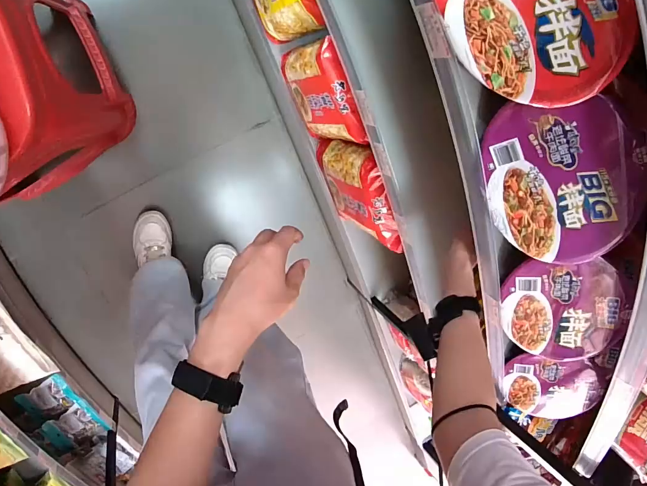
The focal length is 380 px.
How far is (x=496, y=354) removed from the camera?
527 mm

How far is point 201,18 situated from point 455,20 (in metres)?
0.717

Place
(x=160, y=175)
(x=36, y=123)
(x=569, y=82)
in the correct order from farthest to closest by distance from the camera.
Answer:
(x=160, y=175) > (x=36, y=123) > (x=569, y=82)

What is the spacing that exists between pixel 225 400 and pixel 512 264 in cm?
38.3

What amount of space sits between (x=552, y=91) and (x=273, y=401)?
20.35 inches

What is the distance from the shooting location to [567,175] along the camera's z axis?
0.316m

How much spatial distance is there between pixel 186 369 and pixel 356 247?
27.10 inches

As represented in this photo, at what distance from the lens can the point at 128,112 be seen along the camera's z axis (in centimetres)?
70.2

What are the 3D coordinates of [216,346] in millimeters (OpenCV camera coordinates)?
(-83, 84, 284)

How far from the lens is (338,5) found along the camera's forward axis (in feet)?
1.441

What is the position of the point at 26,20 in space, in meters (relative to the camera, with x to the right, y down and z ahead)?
(-0.367, -0.260, 0.292)

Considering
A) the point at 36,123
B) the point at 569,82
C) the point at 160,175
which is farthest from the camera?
the point at 160,175

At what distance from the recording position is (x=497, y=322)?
0.486 m

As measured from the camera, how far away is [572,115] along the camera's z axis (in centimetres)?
28.5

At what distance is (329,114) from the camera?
63.1cm

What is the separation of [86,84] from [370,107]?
0.693m

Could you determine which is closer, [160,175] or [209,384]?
[209,384]

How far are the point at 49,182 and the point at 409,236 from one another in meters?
0.697

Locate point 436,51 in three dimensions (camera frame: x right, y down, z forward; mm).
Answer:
(113, -181, 319)

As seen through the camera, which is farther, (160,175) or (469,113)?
(160,175)

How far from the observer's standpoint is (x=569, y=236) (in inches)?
13.36

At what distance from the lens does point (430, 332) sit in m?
0.464
